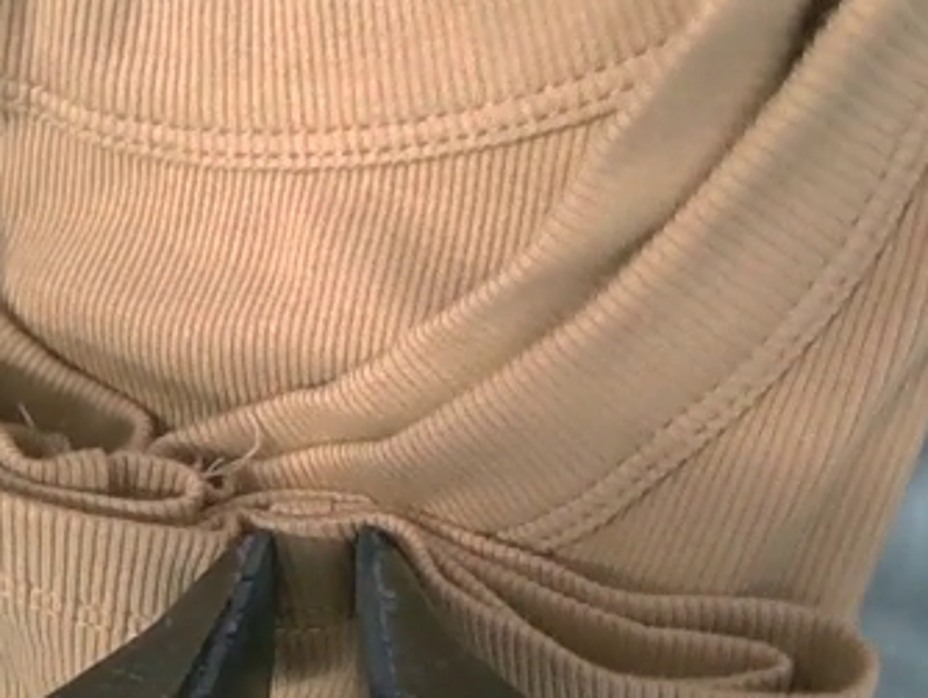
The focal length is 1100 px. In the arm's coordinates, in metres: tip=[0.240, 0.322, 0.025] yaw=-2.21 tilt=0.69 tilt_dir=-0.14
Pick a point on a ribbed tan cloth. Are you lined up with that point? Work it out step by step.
Ribbed tan cloth: at (493, 165)
Going straight down, the gripper lands at: (313, 566)
Offset right in the image: about 0.019 m
Offset up in the image: about 0.053 m
Image right, in the arm's axes = (cos(yaw), sin(yaw)) = (cos(-2.21), sin(-2.21)) = (-0.597, -0.803)
Image up, in the arm's axes = (-sin(yaw), cos(yaw)) = (0.803, -0.597)
Move = offset right * image right + offset up * image up = 0.019 * (-0.597, -0.803) + 0.053 * (0.803, -0.597) = (0.031, -0.047) m
Target = tip + move = (0.240, 0.322) + (0.031, -0.047) = (0.271, 0.275) m
Distance to move = sqrt(0.031^2 + (-0.047)^2) = 0.056 m
Lined up (within 0.02 m)? 0.056 >= 0.02, so no
